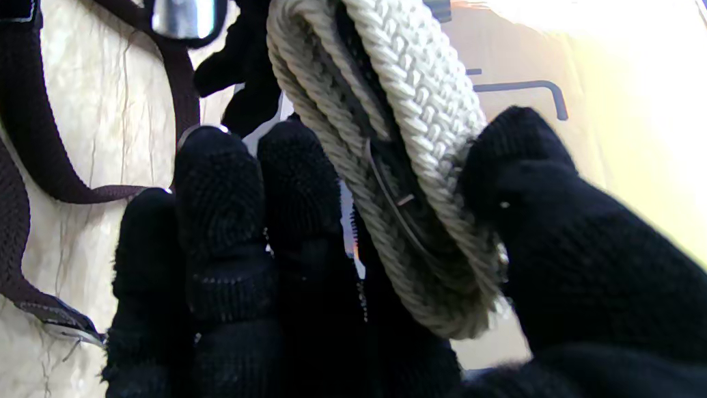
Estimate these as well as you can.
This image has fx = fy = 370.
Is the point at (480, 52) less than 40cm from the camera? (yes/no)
No.
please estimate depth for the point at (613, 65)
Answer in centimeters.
49.1cm.
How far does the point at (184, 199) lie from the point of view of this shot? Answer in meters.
0.079m.
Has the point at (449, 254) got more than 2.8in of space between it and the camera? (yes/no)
Yes.
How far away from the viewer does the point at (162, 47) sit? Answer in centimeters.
38.5cm.
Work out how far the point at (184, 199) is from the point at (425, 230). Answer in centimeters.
5.8cm.
